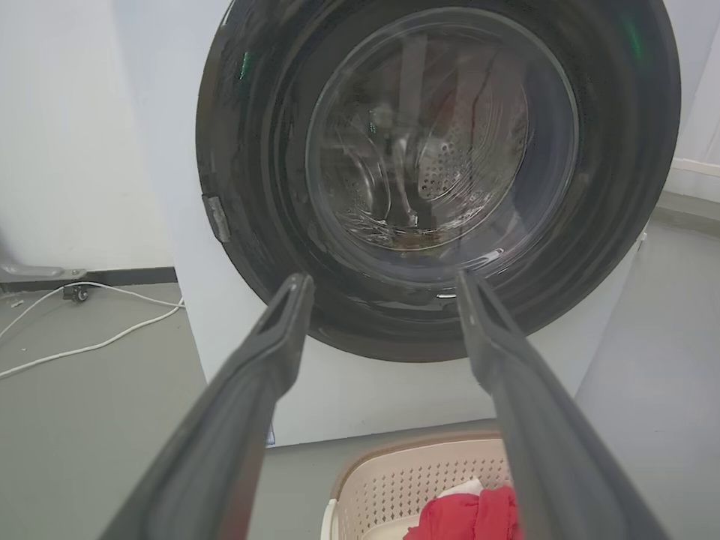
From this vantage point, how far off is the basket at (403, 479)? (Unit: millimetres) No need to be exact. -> About 497 mm.
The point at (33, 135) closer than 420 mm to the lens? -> No.
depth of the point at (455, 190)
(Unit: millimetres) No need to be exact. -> About 454 mm.
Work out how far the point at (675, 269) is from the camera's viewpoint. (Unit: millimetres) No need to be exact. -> About 1028 mm.
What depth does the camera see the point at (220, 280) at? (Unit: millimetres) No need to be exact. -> About 433 mm.
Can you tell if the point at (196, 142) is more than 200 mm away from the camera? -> Yes.
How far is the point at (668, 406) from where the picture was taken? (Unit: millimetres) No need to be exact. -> About 647 mm.
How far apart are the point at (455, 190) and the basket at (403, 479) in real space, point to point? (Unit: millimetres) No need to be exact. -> About 390 mm.
